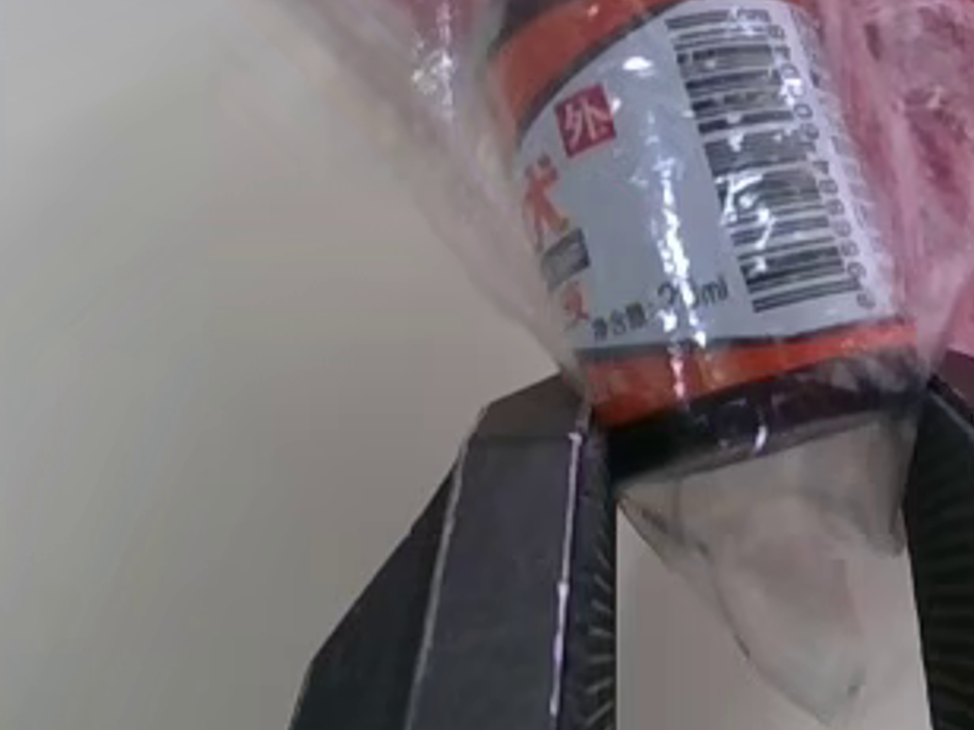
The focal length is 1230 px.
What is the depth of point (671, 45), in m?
0.09
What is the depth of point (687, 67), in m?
0.08
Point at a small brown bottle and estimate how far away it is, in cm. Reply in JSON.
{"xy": [700, 222], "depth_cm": 8.2}
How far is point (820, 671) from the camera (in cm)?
8.7
